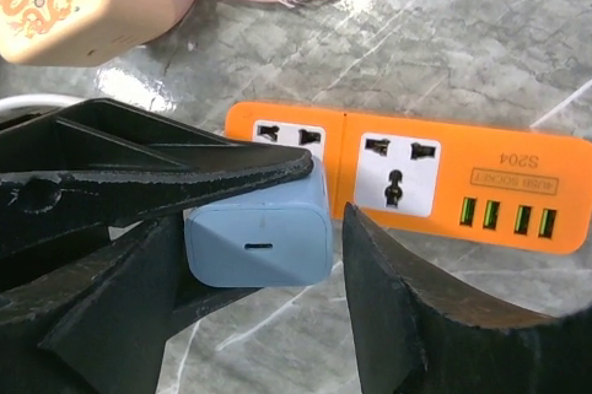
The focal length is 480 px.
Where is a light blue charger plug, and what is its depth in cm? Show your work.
Location: (265, 237)
Edges: (186, 238), (330, 219)
Size in the image = √((330 - 186)² + (238 - 219)²) = 145 px
Physical size ≈ 4.2 cm
Depth = focal length · physical size / size in the image = 480 · 4.2 / 145 = 13.9 cm
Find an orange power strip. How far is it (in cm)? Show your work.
Location: (495, 185)
Edges: (402, 229), (417, 119)
Size in the image = √((417 - 402)² + (229 - 119)²) = 111 px
Physical size ≈ 4.8 cm
Depth = focal length · physical size / size in the image = 480 · 4.8 / 111 = 20.8 cm
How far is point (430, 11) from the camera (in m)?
0.224
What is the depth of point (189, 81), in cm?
26.2
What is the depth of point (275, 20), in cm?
24.4
